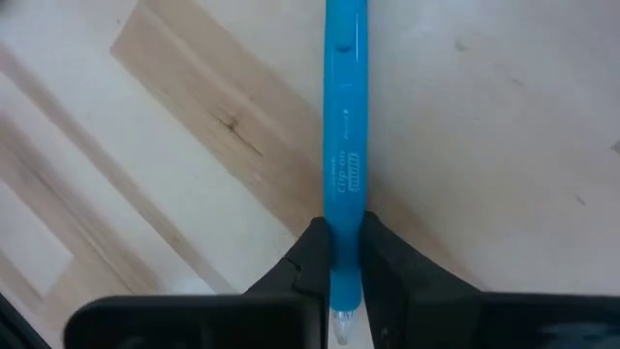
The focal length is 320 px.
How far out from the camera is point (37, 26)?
0.381 feet

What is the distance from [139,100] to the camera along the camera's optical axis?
11.2 centimetres

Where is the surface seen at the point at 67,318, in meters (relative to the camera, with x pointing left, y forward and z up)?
(0.113, 0.144, -0.066)

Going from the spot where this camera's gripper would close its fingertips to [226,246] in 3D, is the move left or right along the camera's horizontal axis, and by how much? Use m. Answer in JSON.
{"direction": "left", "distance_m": 0.042}

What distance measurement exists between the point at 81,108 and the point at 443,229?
0.14 meters

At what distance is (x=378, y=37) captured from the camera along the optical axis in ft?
0.30

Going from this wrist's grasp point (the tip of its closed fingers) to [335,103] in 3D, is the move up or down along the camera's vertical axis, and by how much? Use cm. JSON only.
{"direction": "up", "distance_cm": 3.9}

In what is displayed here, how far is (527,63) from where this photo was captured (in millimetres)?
84

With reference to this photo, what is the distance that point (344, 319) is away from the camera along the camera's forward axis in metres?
0.10

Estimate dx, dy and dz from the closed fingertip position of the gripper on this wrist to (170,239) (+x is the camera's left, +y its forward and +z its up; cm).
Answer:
(6.5, 1.2, -0.6)

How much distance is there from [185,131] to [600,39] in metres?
0.12

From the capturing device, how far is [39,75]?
0.12 meters

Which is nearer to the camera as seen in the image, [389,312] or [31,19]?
[389,312]

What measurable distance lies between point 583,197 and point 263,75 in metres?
0.10

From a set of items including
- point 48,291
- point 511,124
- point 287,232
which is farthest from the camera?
point 48,291

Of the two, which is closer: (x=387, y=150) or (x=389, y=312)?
(x=389, y=312)

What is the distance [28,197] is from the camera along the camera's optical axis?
0.13 m

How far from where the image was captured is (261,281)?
63mm

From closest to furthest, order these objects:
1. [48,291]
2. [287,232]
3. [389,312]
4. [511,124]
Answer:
[389,312]
[511,124]
[287,232]
[48,291]

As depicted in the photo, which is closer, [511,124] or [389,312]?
[389,312]

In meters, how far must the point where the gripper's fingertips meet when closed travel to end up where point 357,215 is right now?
0.02

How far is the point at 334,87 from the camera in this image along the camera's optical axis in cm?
8.9

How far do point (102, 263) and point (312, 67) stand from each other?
4.67 inches

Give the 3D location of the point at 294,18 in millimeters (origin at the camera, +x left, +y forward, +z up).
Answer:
(5, 95, 48)

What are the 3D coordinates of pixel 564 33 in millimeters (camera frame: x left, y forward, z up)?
(-66, 81, 37)

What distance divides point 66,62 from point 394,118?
0.12 metres
